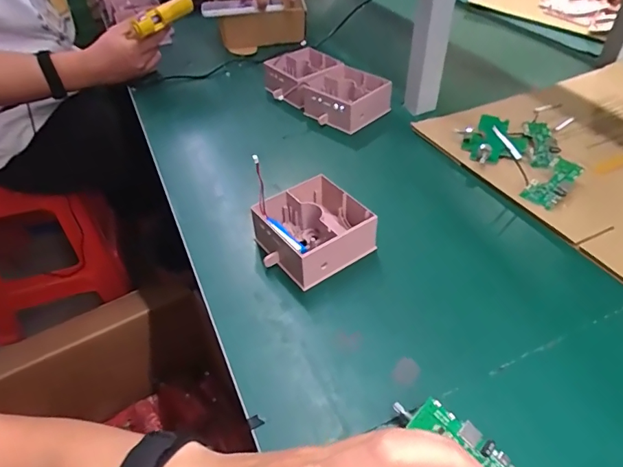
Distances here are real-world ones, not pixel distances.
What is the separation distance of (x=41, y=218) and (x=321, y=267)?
928 millimetres

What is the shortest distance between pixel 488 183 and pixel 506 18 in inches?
26.57

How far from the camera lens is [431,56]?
676 mm

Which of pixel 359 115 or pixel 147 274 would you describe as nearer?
pixel 359 115

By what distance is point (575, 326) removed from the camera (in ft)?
1.417

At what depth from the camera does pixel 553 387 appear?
396mm

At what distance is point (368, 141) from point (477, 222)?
226 millimetres

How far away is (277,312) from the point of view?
1.514 ft

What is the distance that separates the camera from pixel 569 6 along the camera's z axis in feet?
3.426

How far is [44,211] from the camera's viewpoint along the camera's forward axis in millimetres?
1098

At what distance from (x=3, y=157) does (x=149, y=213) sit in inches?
21.59

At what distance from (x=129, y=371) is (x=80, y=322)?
0.169 metres

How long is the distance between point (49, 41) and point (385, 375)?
0.939 m

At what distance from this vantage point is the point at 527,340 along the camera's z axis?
0.426m

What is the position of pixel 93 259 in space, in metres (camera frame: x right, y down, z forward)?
(-0.582, 0.070, 1.232)

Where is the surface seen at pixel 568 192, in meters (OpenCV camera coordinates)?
(0.311, -0.049, 0.559)

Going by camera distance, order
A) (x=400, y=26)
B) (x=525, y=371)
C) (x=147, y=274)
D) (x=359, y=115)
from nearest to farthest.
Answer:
(x=525, y=371)
(x=359, y=115)
(x=400, y=26)
(x=147, y=274)

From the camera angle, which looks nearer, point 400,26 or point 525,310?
point 525,310

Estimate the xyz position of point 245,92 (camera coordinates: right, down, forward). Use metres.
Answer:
(-0.120, -0.258, 0.843)

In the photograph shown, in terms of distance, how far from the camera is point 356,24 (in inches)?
38.24

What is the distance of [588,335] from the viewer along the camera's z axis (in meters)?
0.425

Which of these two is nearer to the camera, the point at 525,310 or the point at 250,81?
the point at 525,310

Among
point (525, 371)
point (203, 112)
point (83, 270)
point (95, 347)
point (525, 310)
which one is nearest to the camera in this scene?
point (525, 371)
